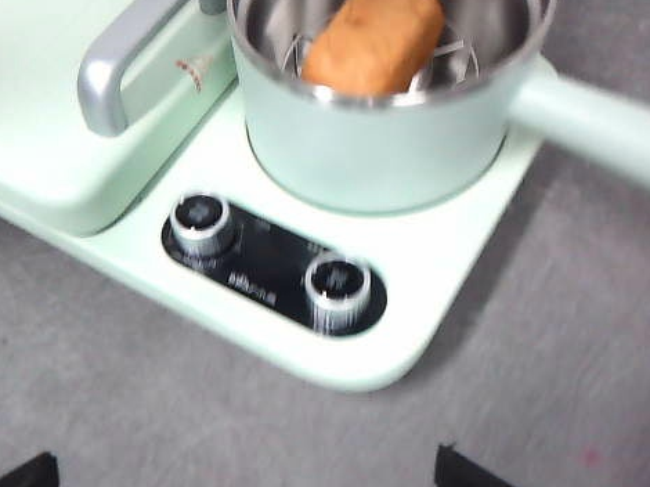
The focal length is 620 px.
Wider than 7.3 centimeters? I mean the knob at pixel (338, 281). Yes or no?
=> No
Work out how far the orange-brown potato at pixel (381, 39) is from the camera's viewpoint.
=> Approximately 29.5 centimeters
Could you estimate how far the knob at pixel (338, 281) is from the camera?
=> Approximately 31.4 centimeters
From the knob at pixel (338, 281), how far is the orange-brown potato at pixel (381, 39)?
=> Approximately 11.6 centimeters
